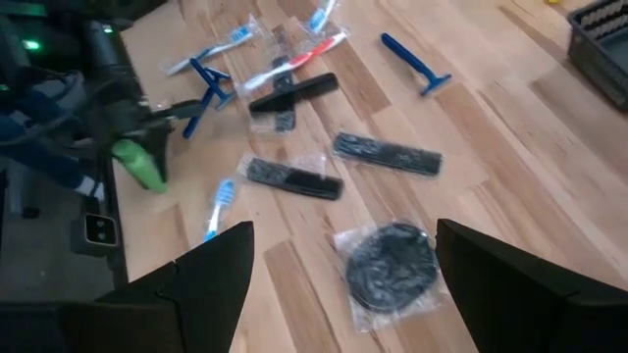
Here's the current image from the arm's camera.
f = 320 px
Along the gripper's pointing direction, would the black bin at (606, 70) lie beyond a 500 millimeters advance? (Y/N) Answer: N
Estimate how much forward motion is left before the fingertips draw level with the green bottle. Roughly is fine. Answer: Around 269 millimeters
teleop check: sideways distance from claw to the green bottle? Roughly is fine. Answer: Left 240 millimeters
Move the end effector until it points at the black bin — how far in each direction, sideways and vertical? Roughly is fine. Answer: Right 267 millimeters; up 45 millimeters
